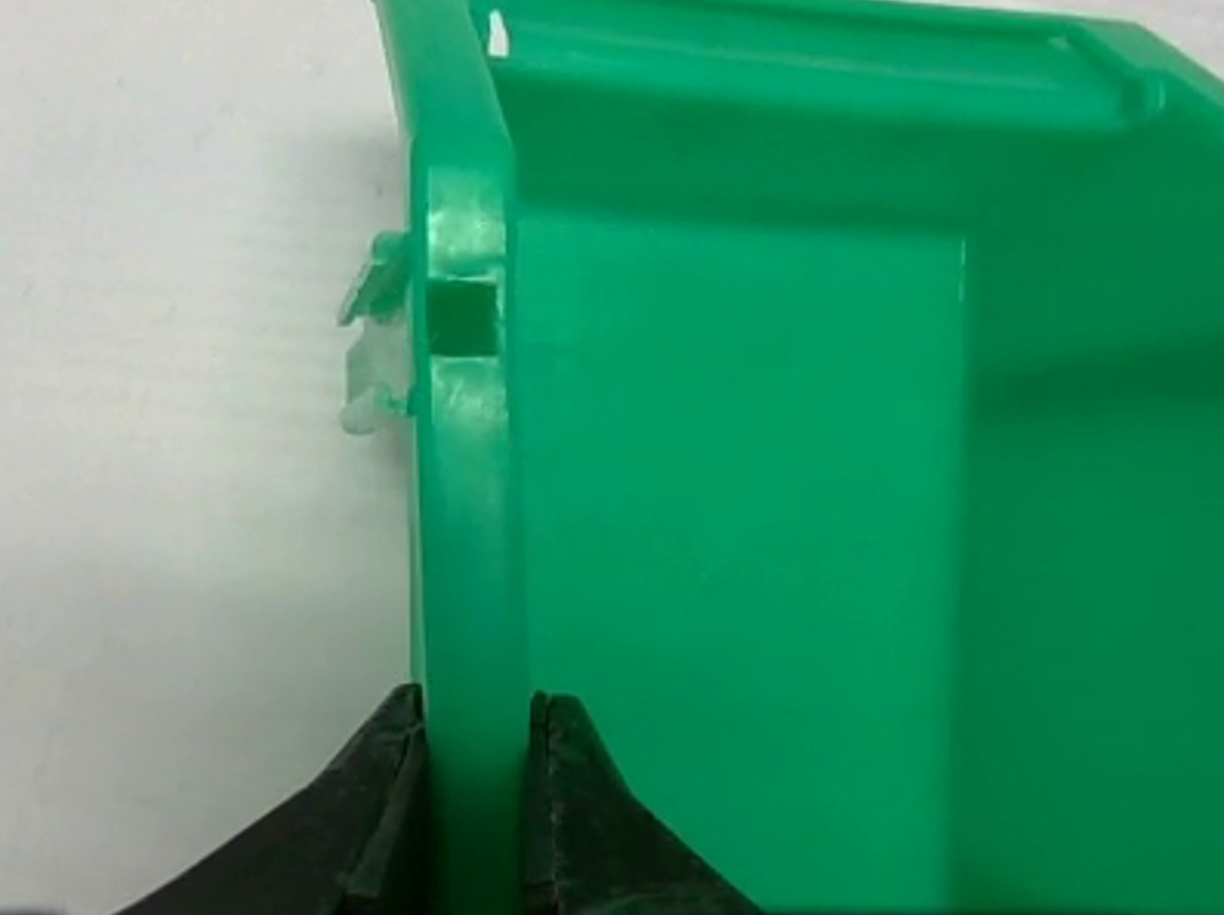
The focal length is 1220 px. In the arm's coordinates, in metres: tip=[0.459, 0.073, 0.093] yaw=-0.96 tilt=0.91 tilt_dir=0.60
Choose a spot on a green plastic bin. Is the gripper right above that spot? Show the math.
Green plastic bin: at (895, 380)
Spot straight below the gripper: (488, 720)
Offset right in the image ≈ 0.071 m
Offset up in the image ≈ 0.056 m
Image right, in the arm's axes = (cos(yaw), sin(yaw)) = (cos(-0.96), sin(-0.96)) = (0.574, -0.819)
Image up, in the arm's axes = (-sin(yaw), cos(yaw)) = (0.819, 0.574)
Move = offset right × image right + offset up × image up = 0.071 × (0.574, -0.819) + 0.056 × (0.819, 0.574) = (0.087, -0.026) m
Goal = tip + move = (0.459, 0.073) + (0.087, -0.026) = (0.546, 0.047) m
Distance to move = √(0.087² + (-0.026)²) = 0.091 m
Lined up (within 0.02 m)? 0.091 ≥ 0.02, so no
